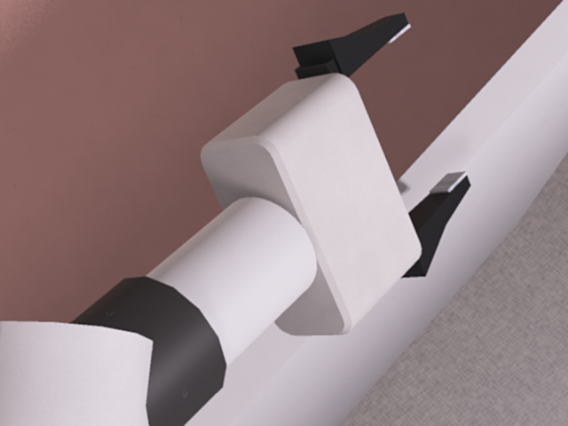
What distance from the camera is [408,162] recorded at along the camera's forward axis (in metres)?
1.004

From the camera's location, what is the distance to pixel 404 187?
0.674 metres

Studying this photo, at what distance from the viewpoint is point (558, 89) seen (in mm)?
808

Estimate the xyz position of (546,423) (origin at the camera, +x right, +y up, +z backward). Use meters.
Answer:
(0.352, -0.283, -1.797)

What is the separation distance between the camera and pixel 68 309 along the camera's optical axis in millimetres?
978

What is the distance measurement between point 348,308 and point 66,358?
153 mm

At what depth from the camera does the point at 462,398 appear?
180.6cm

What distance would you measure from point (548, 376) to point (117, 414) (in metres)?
1.444

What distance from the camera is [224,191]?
552mm

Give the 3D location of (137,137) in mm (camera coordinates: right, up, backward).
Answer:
(-111, 57, -1010)

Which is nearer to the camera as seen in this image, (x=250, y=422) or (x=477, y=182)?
(x=250, y=422)

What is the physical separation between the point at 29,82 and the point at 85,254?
0.468ft

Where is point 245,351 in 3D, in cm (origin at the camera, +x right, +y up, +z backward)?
(-1.9, -6.7, -65.4)

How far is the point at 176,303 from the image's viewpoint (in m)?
0.480

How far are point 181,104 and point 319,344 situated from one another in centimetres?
34.1

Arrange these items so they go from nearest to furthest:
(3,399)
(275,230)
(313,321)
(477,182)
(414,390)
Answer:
(3,399)
(275,230)
(313,321)
(477,182)
(414,390)

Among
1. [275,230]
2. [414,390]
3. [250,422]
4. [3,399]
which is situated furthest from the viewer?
[414,390]

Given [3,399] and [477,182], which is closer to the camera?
[3,399]

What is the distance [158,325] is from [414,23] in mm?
607

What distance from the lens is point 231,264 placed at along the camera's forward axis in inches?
19.90

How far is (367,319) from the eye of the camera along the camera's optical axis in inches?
34.87

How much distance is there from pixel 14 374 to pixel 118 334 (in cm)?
3.7

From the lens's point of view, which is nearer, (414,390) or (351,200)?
(351,200)
